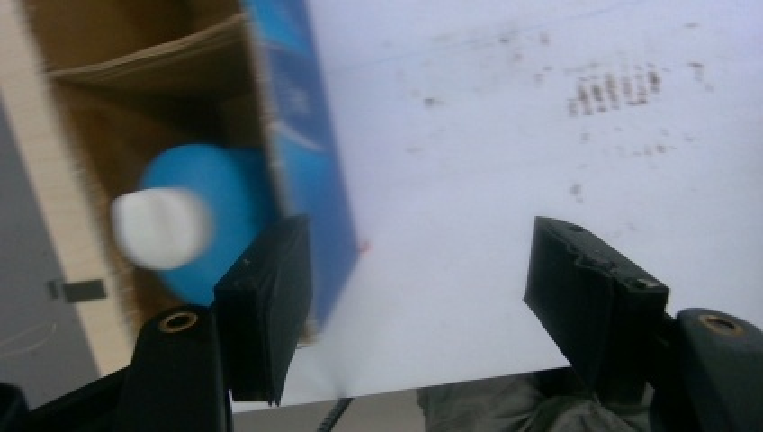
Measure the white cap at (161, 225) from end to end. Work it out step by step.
True span: about 3.2 cm
Edge pixels: (161, 188), (161, 269)
Span in the image = 269 - 188 = 81 px
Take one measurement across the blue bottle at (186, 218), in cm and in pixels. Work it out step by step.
True span: about 6.9 cm
Edge pixels: (150, 269), (238, 149)
Span in the image = sqrt((238 - 150)^2 + (269 - 149)^2) = 149 px
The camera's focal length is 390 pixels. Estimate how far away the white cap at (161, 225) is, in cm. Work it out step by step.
Distance = focal length * true span / span in the image = 390 * 3.2 / 81 = 15.4 cm
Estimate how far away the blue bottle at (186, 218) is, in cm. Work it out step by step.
Distance = focal length * true span / span in the image = 390 * 6.9 / 149 = 18.1 cm
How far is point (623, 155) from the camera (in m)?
0.324
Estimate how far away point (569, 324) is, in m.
0.084
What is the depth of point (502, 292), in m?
0.352
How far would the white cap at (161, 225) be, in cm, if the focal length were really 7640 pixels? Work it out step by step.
Distance = focal length * true span / span in the image = 7640 * 3.2 / 81 = 301.8 cm
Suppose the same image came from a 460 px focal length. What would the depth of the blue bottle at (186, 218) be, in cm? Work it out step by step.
Distance = focal length * true span / span in the image = 460 * 6.9 / 149 = 21.3 cm
